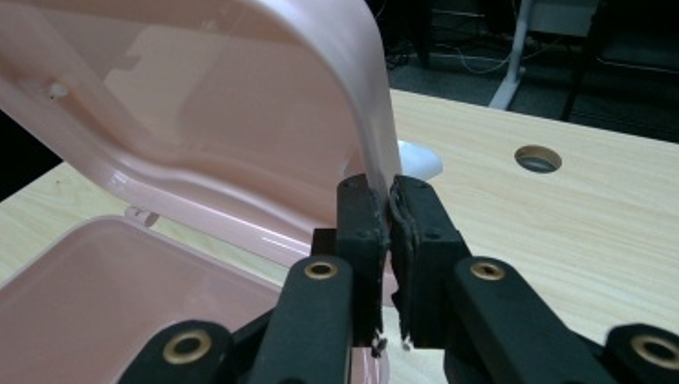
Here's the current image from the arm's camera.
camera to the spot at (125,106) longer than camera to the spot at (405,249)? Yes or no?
Yes.
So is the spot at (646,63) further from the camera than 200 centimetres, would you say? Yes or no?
No.
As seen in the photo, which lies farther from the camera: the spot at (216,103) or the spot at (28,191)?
The spot at (28,191).
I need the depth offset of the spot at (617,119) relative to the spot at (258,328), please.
About 141.7 centimetres.
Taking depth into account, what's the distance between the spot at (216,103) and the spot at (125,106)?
About 6.3 centimetres.
